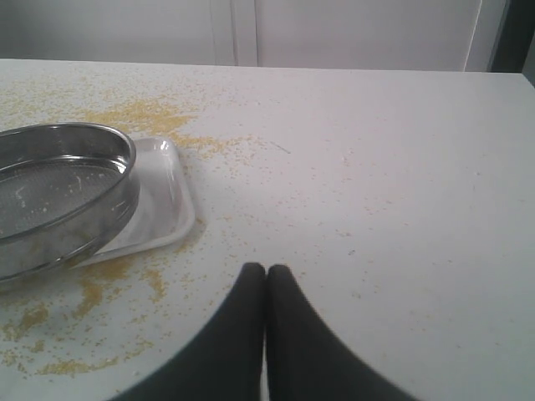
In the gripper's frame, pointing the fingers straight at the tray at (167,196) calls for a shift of 9.7 centimeters to the left and 8.8 centimeters down.
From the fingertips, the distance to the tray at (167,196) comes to 31.8 centimeters.
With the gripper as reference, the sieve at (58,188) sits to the left.
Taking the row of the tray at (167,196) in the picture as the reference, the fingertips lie below it.
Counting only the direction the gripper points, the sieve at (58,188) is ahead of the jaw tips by 30.2 centimeters.
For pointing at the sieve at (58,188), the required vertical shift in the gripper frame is down.
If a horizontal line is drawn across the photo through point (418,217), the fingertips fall below it.
